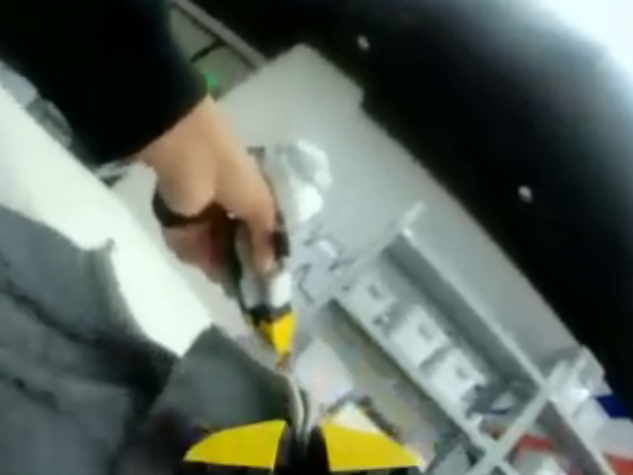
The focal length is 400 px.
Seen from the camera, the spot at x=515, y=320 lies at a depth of 3.21 m.
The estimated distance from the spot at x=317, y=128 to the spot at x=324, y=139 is 0.12 m.
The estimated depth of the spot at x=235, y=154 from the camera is 0.28 m.
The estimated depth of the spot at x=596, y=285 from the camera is 2.74 m.
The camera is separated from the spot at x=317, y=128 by 3.37 m.
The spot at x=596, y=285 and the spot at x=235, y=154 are 3.49 m apart.
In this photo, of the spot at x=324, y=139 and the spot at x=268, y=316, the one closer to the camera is the spot at x=268, y=316.
